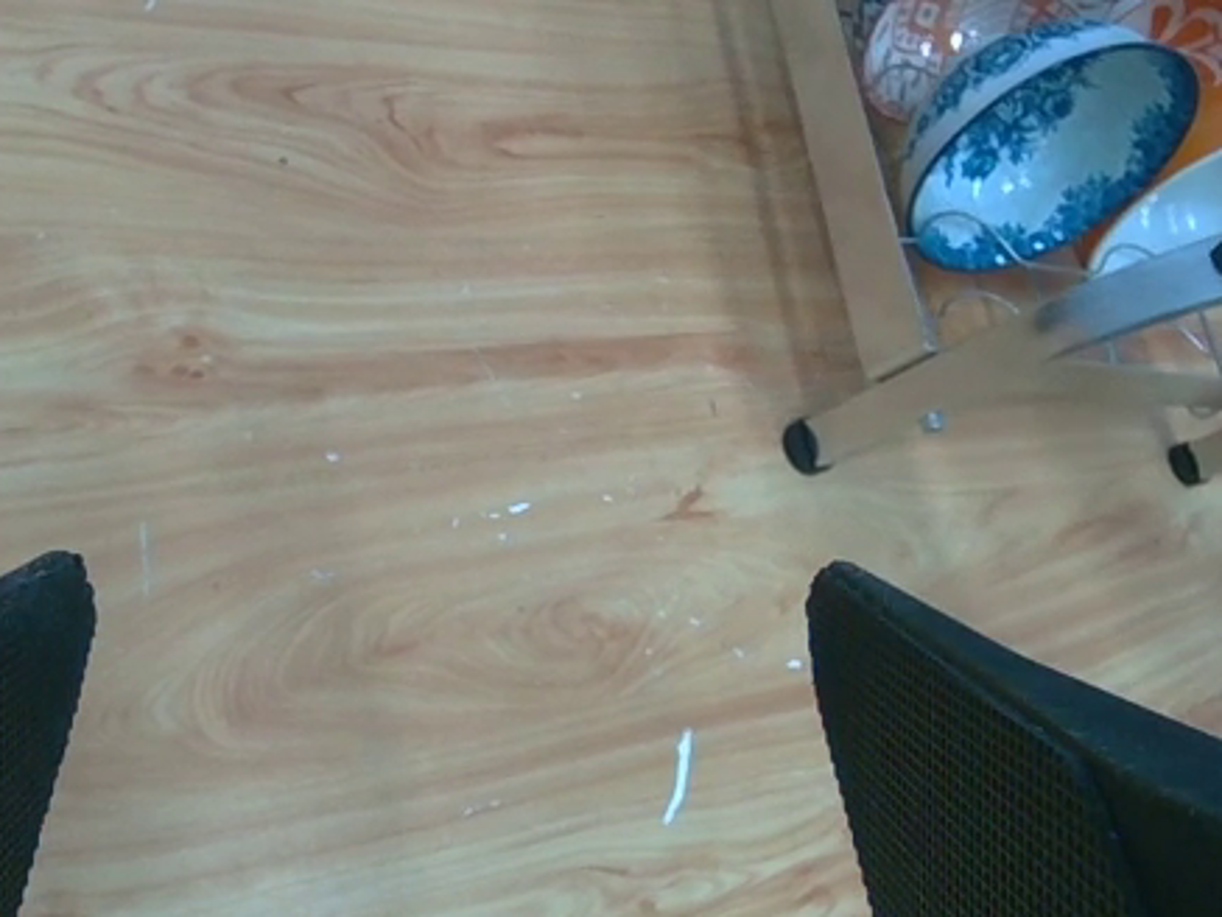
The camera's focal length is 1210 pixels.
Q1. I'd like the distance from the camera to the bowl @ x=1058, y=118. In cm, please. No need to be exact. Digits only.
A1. 51

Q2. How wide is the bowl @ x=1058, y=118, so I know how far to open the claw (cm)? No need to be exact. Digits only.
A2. 12

